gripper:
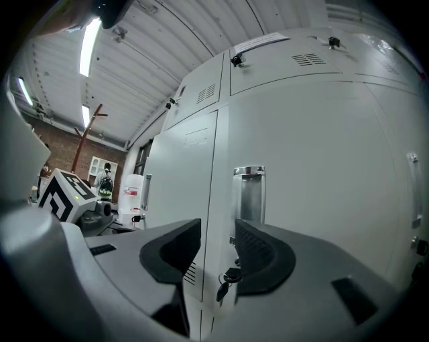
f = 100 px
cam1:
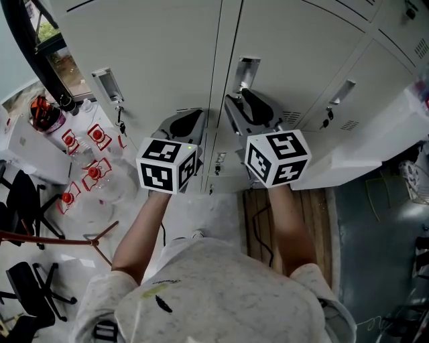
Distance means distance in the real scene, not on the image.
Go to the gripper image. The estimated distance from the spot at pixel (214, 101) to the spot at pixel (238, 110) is 8.8 centimeters.
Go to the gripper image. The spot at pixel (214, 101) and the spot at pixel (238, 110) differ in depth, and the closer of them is the spot at pixel (238, 110).
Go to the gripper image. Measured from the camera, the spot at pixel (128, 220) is 92.0 centimeters away.
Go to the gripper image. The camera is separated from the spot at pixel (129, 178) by 108.7 centimeters.
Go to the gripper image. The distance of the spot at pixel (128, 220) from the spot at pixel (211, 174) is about 142.4 centimeters.
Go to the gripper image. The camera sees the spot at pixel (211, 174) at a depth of 17.5 centimeters.
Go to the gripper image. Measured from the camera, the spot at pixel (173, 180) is 22.1 centimeters away.
